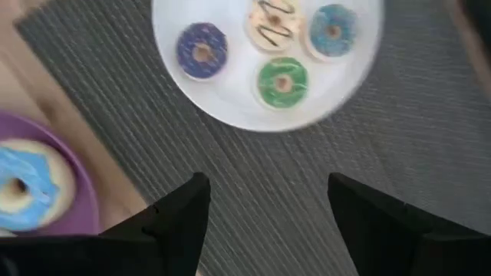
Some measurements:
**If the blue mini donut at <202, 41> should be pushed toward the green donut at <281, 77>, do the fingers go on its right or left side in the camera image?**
left

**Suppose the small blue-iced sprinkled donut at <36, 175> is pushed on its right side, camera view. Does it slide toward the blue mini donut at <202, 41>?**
no

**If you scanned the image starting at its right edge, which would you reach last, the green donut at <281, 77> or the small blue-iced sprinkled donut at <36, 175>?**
the small blue-iced sprinkled donut

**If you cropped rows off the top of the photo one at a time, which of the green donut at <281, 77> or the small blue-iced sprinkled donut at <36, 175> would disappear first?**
the green donut

